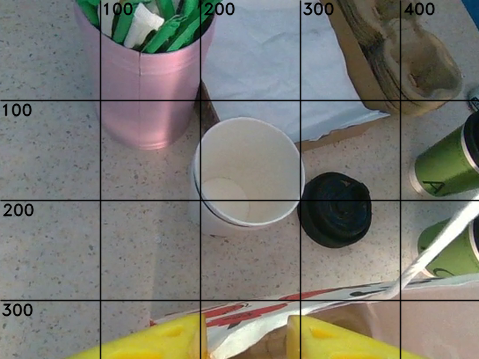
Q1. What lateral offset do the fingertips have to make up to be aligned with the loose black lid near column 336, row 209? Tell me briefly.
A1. It's 10.0 centimeters right.

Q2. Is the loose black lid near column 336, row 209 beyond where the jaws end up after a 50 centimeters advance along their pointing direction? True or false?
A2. False.

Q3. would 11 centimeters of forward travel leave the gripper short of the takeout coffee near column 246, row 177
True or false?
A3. True.

